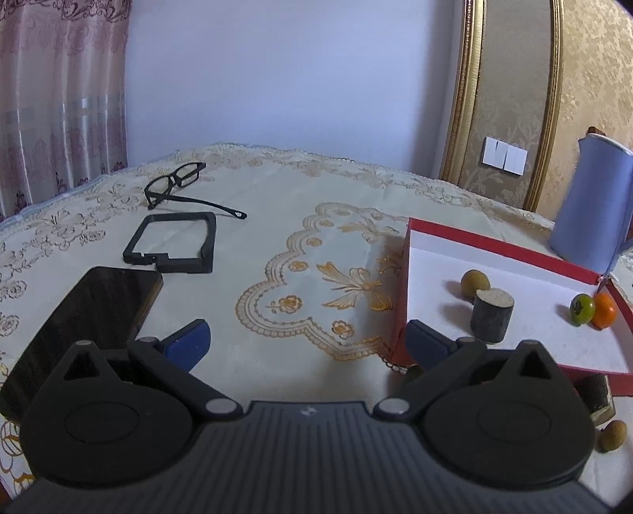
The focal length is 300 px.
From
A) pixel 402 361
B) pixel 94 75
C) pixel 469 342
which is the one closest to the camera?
pixel 469 342

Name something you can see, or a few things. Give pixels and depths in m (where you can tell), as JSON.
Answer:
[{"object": "dark cylindrical chunk", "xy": [491, 315], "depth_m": 0.189}, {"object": "green fruit", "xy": [582, 309]}, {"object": "orange fruit", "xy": [604, 310]}, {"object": "tablecloth", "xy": [301, 237], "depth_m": 0.322}, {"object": "brown round fruit", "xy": [475, 282], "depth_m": 0.235}, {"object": "red tray", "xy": [495, 245], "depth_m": 0.294}]

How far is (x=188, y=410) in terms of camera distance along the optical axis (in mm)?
61

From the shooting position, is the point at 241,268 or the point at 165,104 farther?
the point at 165,104

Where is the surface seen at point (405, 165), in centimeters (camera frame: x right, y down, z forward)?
(32.7, -28.8, 93.4)

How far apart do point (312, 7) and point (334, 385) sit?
103.5 cm

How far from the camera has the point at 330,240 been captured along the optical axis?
0.323 meters

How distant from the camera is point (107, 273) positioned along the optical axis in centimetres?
21.0

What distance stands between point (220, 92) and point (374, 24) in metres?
0.571

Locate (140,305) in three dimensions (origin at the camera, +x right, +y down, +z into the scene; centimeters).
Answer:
(-12.2, 4.0, 18.7)

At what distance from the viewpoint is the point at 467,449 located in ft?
0.136

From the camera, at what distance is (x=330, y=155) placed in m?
0.954

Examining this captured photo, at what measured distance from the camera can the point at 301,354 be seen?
0.594 feet

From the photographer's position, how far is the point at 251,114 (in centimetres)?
92.1

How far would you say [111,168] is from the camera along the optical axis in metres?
1.016

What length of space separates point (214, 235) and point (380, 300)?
17.7cm

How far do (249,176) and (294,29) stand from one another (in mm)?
652

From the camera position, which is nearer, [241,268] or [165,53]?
[241,268]
